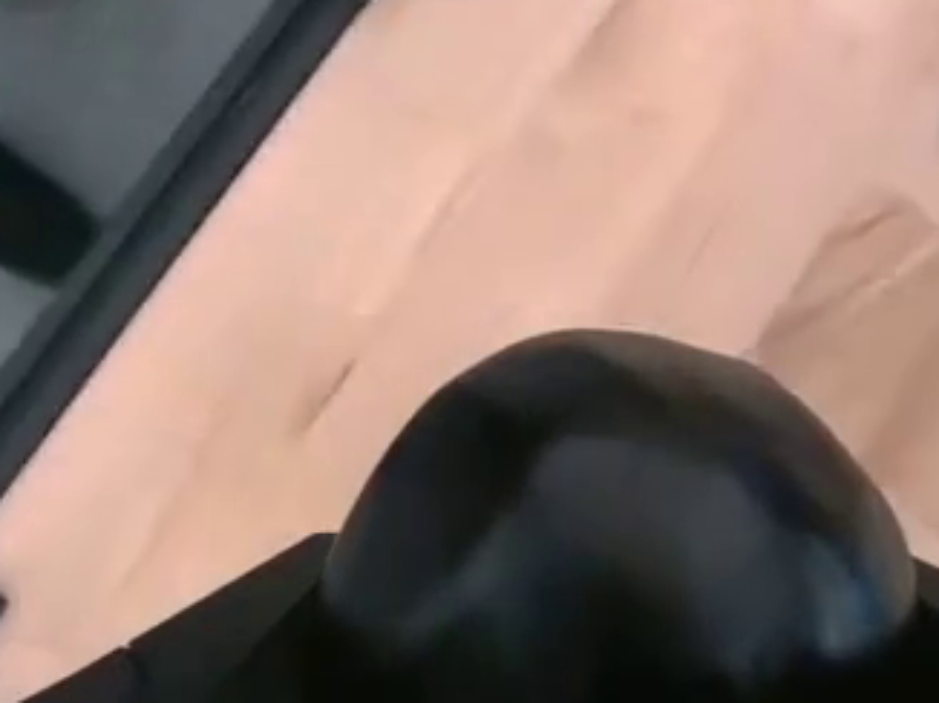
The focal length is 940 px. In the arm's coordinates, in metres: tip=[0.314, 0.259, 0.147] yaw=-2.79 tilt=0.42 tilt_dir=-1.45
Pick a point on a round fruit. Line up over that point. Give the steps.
Round fruit: pixel (609, 618)
Going straight down, the gripper lands at: (610, 571)
Offset right in the image ≈ -0.007 m
Offset up in the image ≈ 0.001 m
Image right, in the arm's axes = (cos(yaw), sin(yaw)) = (cos(-2.79), sin(-2.79)) = (-0.939, -0.344)
Image up, in the arm's axes = (-sin(yaw), cos(yaw)) = (0.344, -0.939)
Move = offset right · image right + offset up · image up = -0.007 · (-0.939, -0.344) + 0.001 · (0.344, -0.939) = (0.007, 0.001) m
Goal = tip + move = (0.314, 0.259) + (0.007, 0.001) = (0.321, 0.260) m
Distance to move = √(0.007² + 0.001²) = 0.007 m
Lined up before the move (within 0.02 m)? 0.007 < 0.02, so yes
